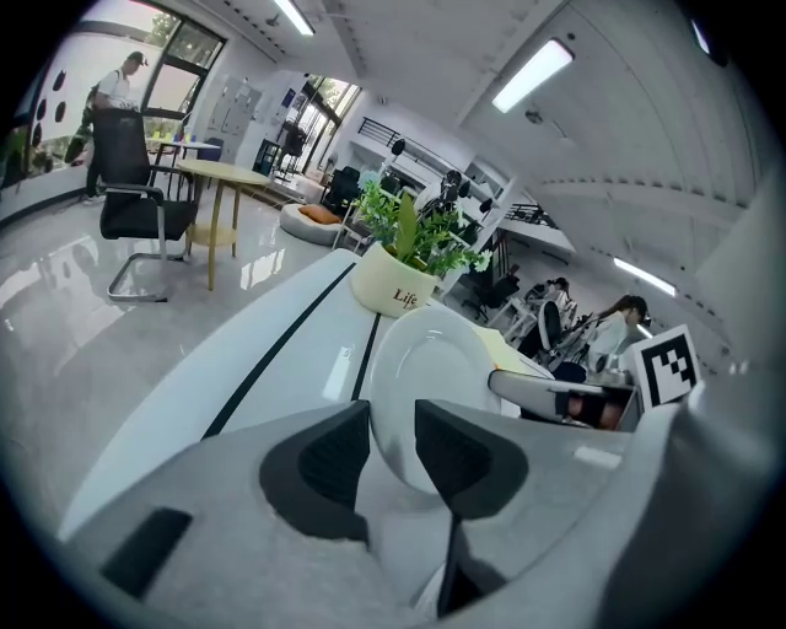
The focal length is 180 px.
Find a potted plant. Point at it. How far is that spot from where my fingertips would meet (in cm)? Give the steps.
Where the fingertips would meet: pixel (405, 394), depth ~ 11.0 cm
Potted plant: pixel (397, 275), depth ~ 23.5 cm
Forward = object depth - fingertip depth = 23.5 - 11.0 = 12.5 cm
Right of the fingertips ~ -0.2 cm
Down from the fingertips ~ -9.6 cm
Distance = sqrt(forward**2 + right**2 + down**2) = sqrt(12.5**2 + (-0.2)**2 + (-9.6)**2) = 15.8 cm
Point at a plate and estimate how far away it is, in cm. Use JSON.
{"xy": [432, 354], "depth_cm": 14.5}
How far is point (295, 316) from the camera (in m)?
0.174
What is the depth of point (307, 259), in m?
1.884
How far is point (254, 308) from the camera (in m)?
0.151
